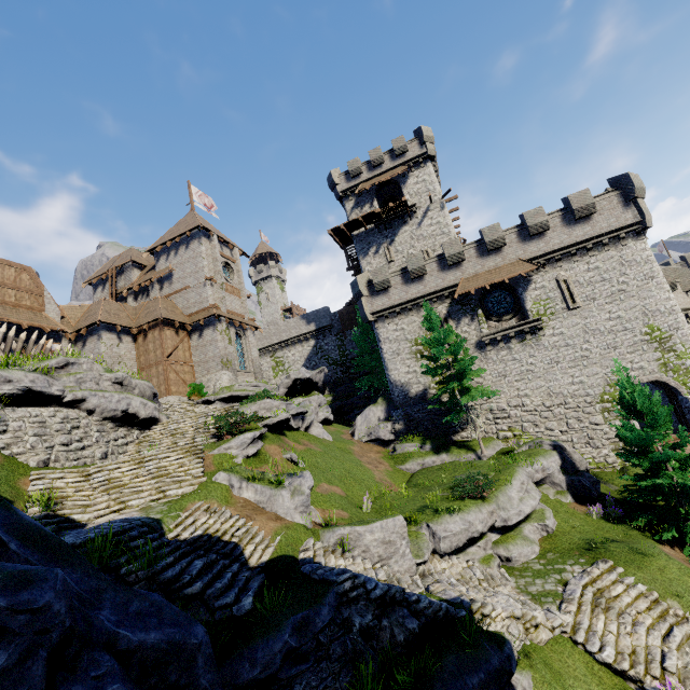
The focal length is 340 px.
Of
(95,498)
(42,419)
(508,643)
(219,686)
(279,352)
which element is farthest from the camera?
(279,352)

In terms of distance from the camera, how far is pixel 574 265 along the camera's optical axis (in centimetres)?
2450

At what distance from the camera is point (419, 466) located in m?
21.8

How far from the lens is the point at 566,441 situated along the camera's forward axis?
22.6 meters

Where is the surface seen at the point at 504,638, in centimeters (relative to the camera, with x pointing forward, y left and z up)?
(875, -403, -745)

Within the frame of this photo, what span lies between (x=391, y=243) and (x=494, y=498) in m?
26.4

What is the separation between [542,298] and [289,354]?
30960mm

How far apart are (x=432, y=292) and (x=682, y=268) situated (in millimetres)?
19821

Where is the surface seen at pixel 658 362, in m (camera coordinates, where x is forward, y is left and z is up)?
(22.08, -20.04, -1.14)

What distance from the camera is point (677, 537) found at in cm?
1511

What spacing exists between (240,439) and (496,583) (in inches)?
454

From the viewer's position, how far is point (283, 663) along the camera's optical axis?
6.36 meters

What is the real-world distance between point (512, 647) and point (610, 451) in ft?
59.8

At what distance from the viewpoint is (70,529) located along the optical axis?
10.1 metres

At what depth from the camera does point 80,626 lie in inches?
200

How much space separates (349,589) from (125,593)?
14.6 ft

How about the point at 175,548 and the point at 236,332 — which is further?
the point at 236,332

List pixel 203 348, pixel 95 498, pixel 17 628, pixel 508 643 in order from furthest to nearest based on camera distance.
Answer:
pixel 203 348
pixel 95 498
pixel 508 643
pixel 17 628

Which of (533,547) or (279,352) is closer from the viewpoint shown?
(533,547)

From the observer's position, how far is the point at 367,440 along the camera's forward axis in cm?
2650

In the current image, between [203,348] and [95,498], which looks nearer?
[95,498]

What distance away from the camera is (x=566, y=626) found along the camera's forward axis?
10.1 meters

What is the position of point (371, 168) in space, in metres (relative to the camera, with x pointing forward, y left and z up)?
(36.81, -2.82, 18.81)
